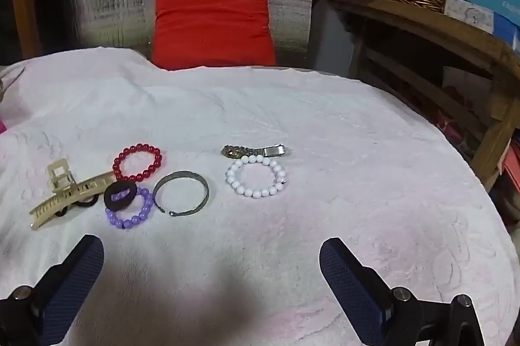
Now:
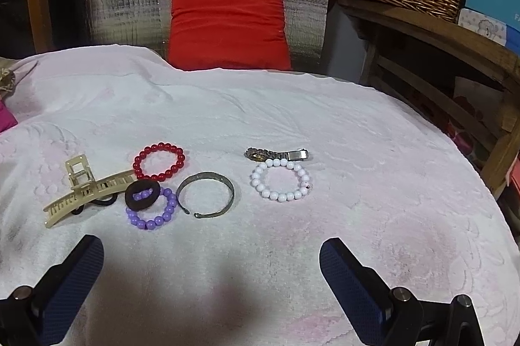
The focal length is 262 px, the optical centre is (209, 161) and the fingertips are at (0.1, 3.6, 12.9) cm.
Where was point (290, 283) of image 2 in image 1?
[263, 279]
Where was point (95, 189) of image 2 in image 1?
[76, 191]
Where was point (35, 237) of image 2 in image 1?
[23, 239]
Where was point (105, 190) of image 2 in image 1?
[86, 192]
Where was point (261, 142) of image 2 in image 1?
[240, 139]
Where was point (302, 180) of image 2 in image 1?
[278, 176]
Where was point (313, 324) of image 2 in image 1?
[286, 320]
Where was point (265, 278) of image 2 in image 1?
[237, 274]
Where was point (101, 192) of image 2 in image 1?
[82, 193]
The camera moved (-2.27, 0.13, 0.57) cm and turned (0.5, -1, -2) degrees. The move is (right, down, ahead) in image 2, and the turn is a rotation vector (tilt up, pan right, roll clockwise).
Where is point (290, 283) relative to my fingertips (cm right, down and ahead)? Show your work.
Same point in image 1: (263, 279)
Lens distortion: too large to triangulate
Depth ≈ 19.9 cm
Right of the camera ≈ 7.0 cm
Down from the camera ≈ 10.5 cm
Offset = (right, down, depth) − fingertips = (7.0, 10.5, 19.9) − (0.1, 3.6, 12.9) = (6.9, 6.9, 7.0) cm
Would closing now pinch that exact spot? no
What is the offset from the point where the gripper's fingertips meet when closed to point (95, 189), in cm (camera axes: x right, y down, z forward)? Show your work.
Same point in image 1: (76, 191)
Lens distortion: too large to triangulate
Depth ≈ 27.4 cm
Right of the camera ≈ -12.9 cm
Down from the camera ≈ 3.2 cm
Offset = (right, down, depth) − fingertips = (-12.9, 3.2, 27.4) − (0.1, 3.6, 12.9) = (-13.0, -0.4, 14.5) cm
Would closing now pinch that exact spot? no
